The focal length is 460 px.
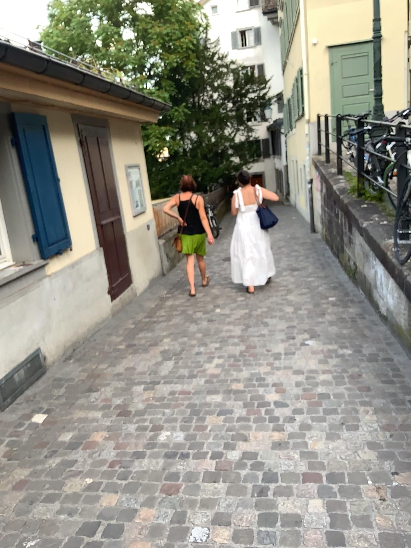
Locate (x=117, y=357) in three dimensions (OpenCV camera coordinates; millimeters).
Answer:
(-826, 794, 4297)

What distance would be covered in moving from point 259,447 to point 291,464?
0.79 ft

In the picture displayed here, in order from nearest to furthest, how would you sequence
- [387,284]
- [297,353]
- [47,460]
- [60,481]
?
[60,481] < [47,460] < [297,353] < [387,284]

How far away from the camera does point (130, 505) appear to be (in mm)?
2225

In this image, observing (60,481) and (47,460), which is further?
(47,460)

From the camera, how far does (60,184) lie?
4.52m

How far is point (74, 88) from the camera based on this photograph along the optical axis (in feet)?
14.1

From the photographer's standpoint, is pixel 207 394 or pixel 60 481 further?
pixel 207 394

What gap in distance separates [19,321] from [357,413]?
2611mm

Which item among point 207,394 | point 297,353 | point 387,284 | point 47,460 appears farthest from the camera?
point 387,284

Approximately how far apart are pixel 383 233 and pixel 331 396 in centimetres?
201

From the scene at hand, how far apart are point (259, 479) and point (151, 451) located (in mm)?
678

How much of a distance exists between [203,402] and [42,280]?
185cm

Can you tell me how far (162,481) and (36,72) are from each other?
3.11 m

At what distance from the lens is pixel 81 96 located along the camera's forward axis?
4.47m

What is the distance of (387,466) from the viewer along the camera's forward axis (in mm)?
2305

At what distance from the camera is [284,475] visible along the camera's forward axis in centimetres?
232

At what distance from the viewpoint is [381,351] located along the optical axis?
148 inches

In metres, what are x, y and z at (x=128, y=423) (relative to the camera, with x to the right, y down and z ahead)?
(-0.51, 0.99, 3.02)

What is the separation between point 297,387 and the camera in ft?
10.8

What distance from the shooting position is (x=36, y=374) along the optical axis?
3.81 meters

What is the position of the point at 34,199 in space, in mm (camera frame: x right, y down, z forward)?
(-1519, -647, 4066)
